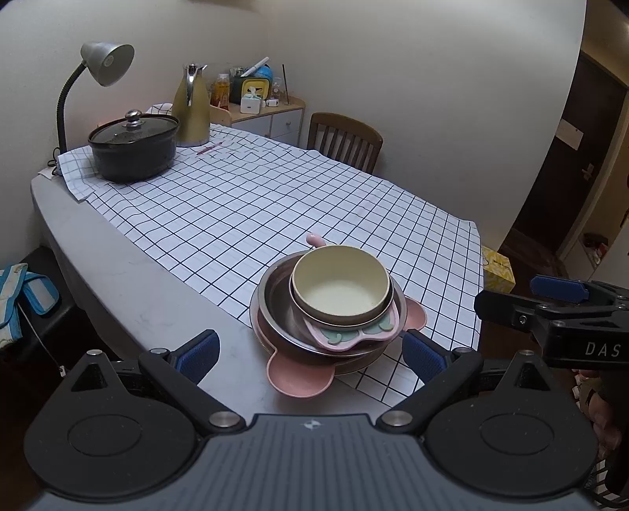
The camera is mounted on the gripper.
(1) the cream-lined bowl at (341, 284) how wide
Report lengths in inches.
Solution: 4.3 in
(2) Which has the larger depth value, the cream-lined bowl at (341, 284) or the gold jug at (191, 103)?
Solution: The gold jug
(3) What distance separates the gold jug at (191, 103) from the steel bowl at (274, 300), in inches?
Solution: 30.1 in
